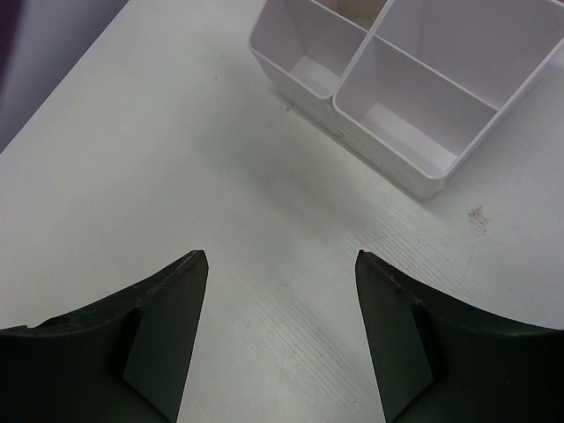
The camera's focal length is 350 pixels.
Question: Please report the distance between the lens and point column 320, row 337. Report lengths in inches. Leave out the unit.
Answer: 11.2

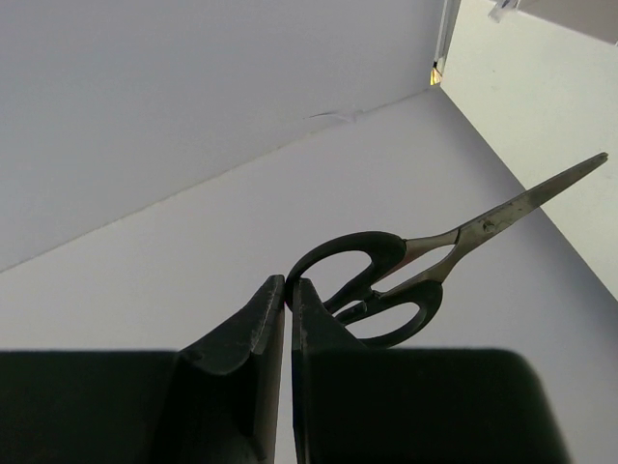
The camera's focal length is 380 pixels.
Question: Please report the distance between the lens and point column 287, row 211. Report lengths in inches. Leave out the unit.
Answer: 20.0

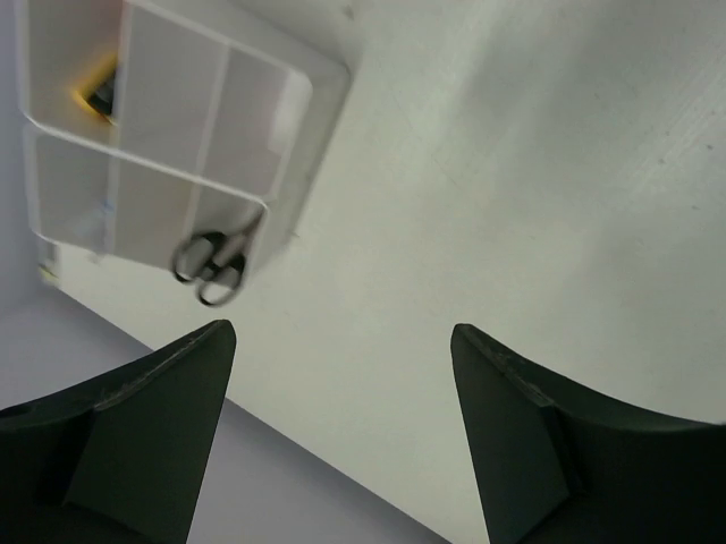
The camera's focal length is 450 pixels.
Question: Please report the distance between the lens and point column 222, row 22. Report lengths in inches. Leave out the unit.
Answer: 10.5

